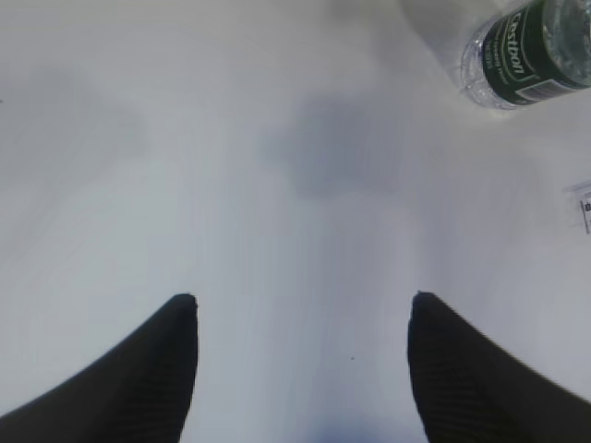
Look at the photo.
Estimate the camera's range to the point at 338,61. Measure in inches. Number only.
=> 12.1
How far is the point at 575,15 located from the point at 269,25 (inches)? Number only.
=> 6.8
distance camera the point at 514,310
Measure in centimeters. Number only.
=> 33.6
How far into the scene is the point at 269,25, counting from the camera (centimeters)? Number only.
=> 29.9
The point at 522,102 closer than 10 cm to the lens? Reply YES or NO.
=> NO
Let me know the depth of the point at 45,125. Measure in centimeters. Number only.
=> 27.4
